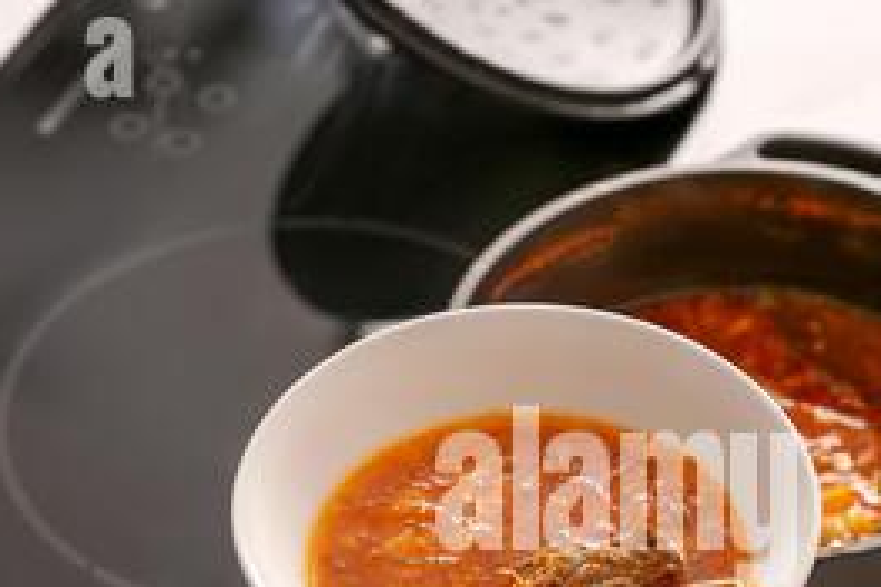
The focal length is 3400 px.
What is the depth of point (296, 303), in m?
1.553
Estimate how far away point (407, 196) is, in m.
1.615
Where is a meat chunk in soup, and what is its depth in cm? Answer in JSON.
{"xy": [591, 581], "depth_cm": 115.3}
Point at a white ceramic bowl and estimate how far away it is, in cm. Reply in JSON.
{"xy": [500, 380], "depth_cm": 121.1}
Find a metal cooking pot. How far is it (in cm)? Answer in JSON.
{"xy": [855, 263], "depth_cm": 144.3}
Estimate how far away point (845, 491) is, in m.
1.376
